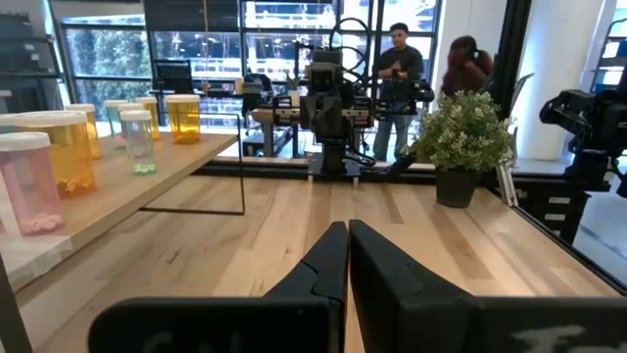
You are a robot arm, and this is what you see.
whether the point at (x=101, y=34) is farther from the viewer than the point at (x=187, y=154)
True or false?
true

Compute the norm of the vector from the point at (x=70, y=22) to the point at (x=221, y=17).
1.92 meters

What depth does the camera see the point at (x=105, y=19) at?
3.77 meters

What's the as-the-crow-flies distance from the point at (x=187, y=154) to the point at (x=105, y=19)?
4.53 meters

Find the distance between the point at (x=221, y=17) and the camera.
3.64 meters

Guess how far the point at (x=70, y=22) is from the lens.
3.82 meters

